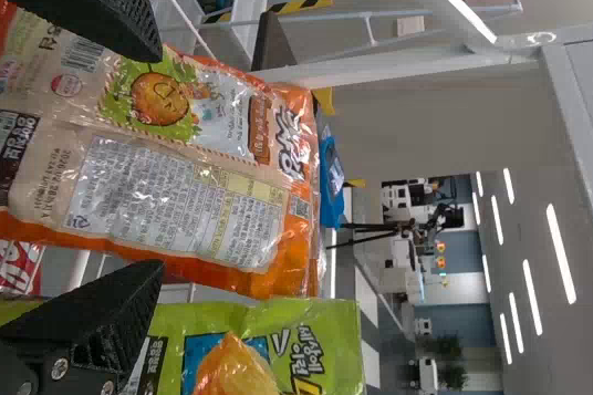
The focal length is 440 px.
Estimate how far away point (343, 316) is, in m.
0.26
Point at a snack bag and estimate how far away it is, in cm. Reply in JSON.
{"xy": [179, 160], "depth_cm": 24.9}
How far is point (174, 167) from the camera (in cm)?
24.6
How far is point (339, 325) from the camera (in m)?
0.26
